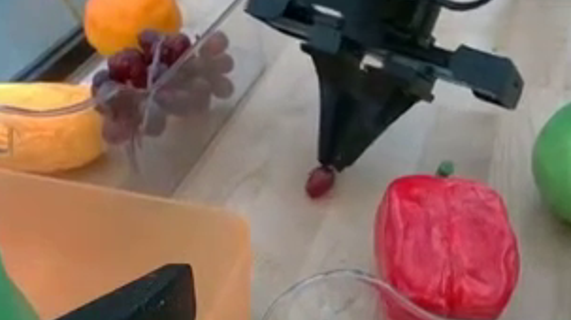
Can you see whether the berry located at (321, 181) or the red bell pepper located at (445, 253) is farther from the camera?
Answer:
The berry
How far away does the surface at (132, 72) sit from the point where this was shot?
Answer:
385 mm
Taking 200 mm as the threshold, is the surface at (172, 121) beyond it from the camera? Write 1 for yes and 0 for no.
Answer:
1
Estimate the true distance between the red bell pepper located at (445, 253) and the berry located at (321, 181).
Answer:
128 mm
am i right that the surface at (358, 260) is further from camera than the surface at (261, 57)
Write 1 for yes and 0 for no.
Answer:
0
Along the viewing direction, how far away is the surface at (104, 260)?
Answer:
348 mm
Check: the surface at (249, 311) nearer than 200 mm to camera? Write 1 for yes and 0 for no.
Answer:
0
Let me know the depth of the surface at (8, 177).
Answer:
326 mm
